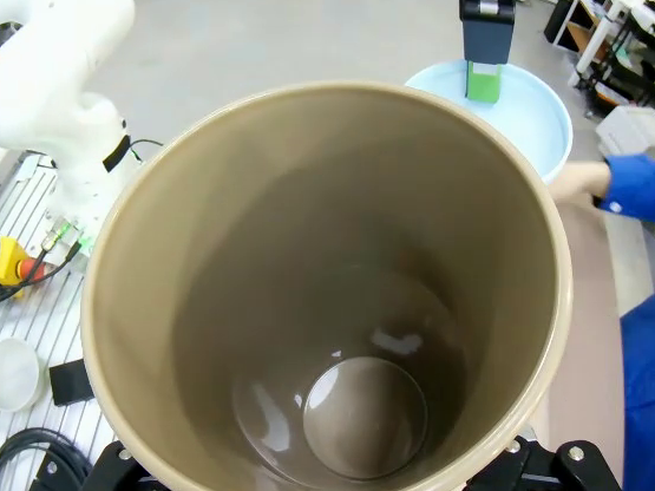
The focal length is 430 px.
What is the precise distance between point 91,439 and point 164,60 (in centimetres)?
209.4

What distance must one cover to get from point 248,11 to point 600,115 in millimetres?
2284

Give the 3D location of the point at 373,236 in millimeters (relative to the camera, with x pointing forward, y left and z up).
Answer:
(148, -16, 3)

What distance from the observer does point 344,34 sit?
2.296 m

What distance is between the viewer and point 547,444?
0.408 metres

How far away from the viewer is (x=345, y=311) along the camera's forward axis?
0.542 feet

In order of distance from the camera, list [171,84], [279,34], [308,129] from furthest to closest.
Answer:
[279,34] → [171,84] → [308,129]

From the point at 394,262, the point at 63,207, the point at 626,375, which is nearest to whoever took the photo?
the point at 394,262

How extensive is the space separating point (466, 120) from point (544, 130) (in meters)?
0.180

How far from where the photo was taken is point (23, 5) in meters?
0.323

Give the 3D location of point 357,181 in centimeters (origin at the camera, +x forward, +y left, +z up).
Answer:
(13.4, -0.9, 2.0)

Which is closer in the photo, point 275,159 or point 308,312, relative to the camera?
point 275,159

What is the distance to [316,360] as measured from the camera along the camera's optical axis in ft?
0.561

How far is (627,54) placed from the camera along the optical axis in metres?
1.910

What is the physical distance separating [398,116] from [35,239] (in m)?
0.753

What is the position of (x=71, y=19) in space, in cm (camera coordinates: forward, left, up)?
(35.3, 27.3, 24.1)

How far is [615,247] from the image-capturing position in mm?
1724

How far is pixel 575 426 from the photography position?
42.4cm

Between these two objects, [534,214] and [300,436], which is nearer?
[534,214]

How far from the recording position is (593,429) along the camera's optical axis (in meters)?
0.422

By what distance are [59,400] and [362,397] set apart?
54.8cm

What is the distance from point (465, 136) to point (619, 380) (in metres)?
0.542

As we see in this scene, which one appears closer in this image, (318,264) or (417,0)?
(318,264)
